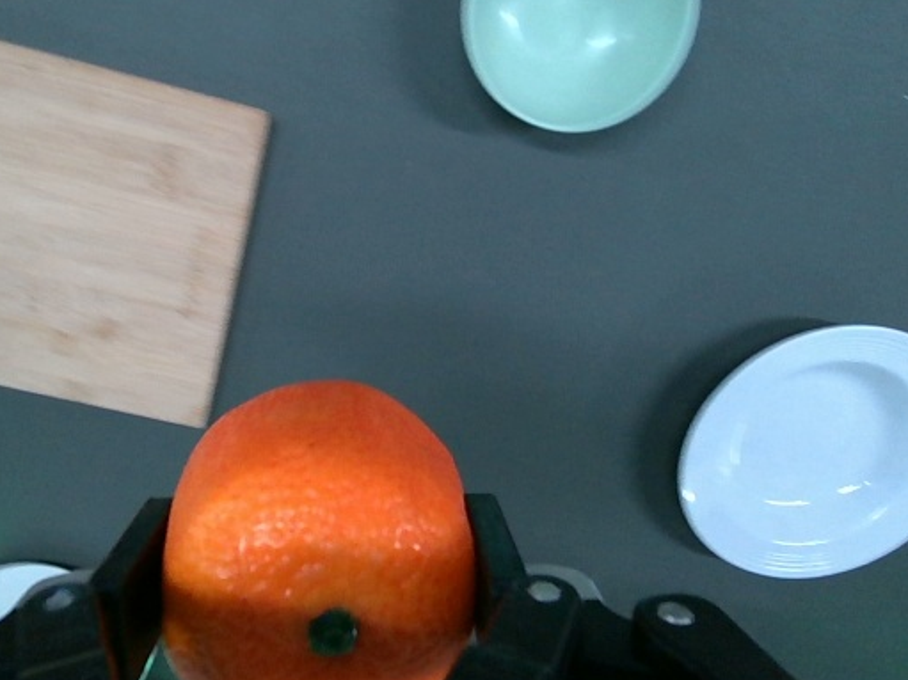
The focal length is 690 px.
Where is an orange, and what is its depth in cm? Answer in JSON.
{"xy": [318, 554], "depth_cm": 11.8}
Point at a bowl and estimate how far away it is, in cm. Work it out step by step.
Pixel: (580, 11)
Opposite edges: (462, 7), (699, 7)
Size in pixels = 699 − 462 = 237 px
Real size ≈ 13.7 cm
Distance from the camera = focal length × real size / size in pixels = 690 × 13.7 / 237 = 39.9 cm
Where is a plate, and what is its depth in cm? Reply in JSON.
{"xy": [805, 455], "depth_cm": 53.9}
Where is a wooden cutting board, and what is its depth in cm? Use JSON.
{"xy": [18, 217], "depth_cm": 46.5}
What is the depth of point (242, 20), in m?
0.442
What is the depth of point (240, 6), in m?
0.439
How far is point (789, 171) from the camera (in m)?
0.481
